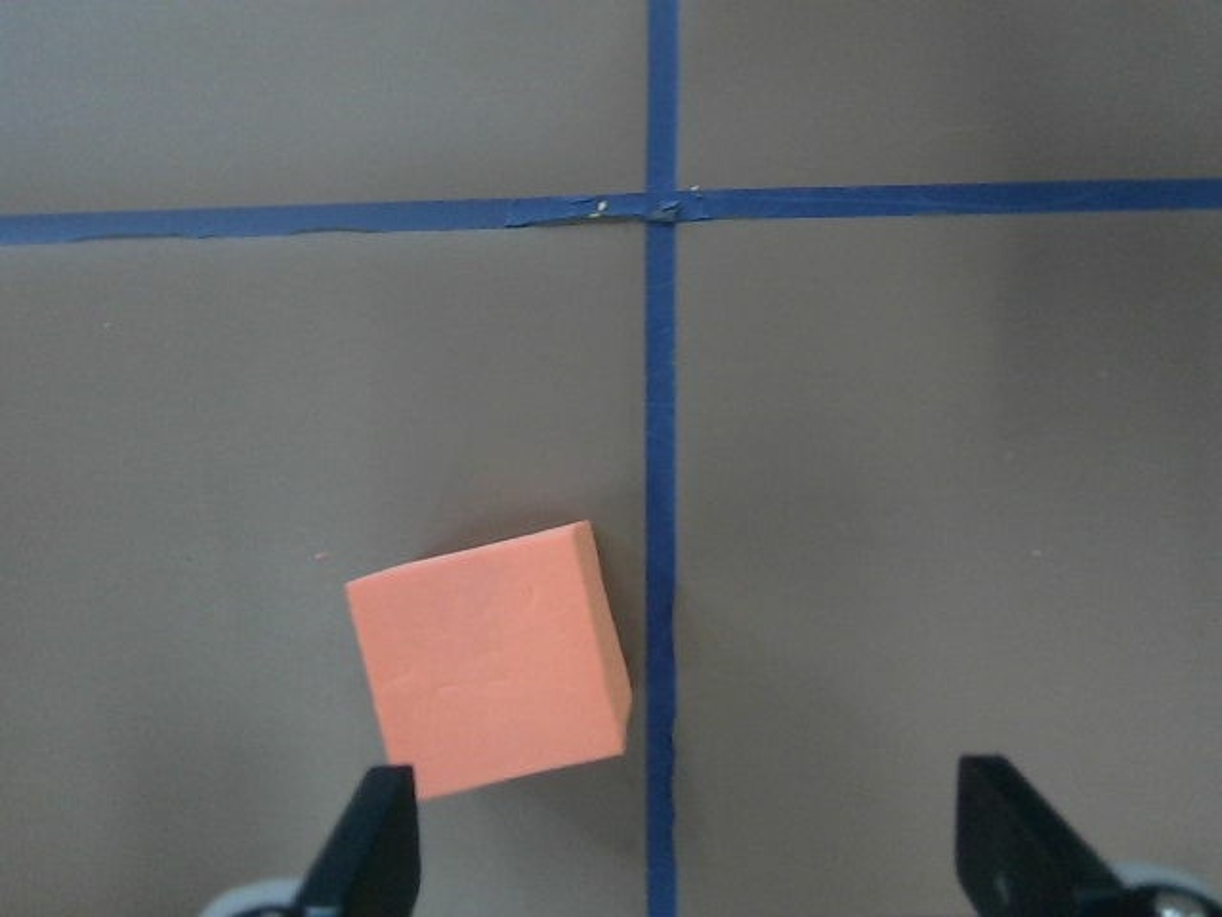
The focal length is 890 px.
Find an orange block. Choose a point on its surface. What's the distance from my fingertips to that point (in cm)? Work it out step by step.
Where the fingertips would meet: at (681, 780), depth ≈ 16.0 cm
Orange block: at (489, 644), depth ≈ 23.1 cm
Ahead = object depth - fingertip depth = 23.1 - 16.0 = 7.1 cm
Right of the fingertips ≈ -4.5 cm
Down from the fingertips ≈ -1.0 cm
Distance = sqrt(ahead^2 + right^2 + down^2) = sqrt(7.1^2 + (-4.5)^2 + (-1.0)^2) = 8.5 cm
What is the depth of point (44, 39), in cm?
29.4
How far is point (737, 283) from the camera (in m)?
0.289
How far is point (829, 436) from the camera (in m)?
0.288
